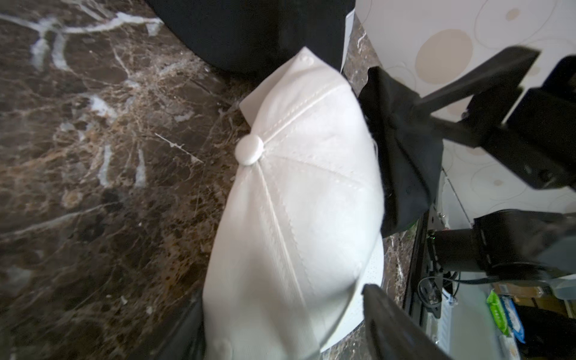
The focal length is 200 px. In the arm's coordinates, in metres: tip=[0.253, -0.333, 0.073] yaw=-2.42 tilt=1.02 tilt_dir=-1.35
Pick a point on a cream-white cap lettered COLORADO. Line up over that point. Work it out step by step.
Cream-white cap lettered COLORADO: pixel (298, 228)
Spot straight below the gripper: (285, 293)
Offset right in the image ~ -0.011 m, ignoring height (the point only appears right of the landing spot because of the viewpoint)
Offset up in the image ~ 0.026 m
Image right, in the arm's axes = (cos(yaw), sin(yaw)) = (cos(-2.42), sin(-2.42)) = (-0.751, -0.661)
Image up, in the arm's axes = (-sin(yaw), cos(yaw)) = (0.661, -0.751)
Move = offset right * image right + offset up * image up = -0.011 * (-0.751, -0.661) + 0.026 * (0.661, -0.751) = (0.025, -0.012) m
Goal = tip + move = (0.253, -0.333) + (0.025, -0.012) = (0.278, -0.345) m
Distance to move = sqrt(0.025**2 + (-0.012)**2) = 0.028 m
Already lined up (within 0.02 m)? 0.028 >= 0.02, so no
